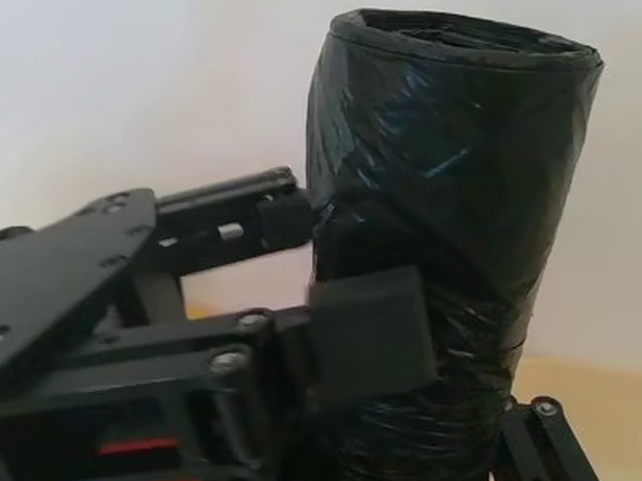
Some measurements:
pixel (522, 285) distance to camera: 11 centimetres
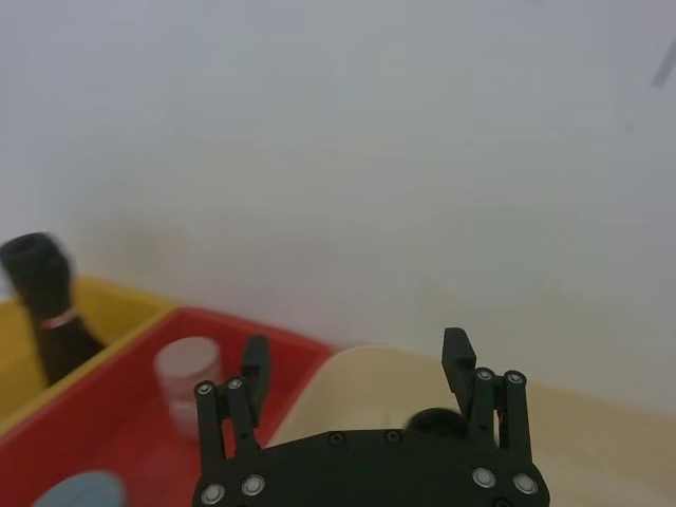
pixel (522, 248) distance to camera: 30 centimetres
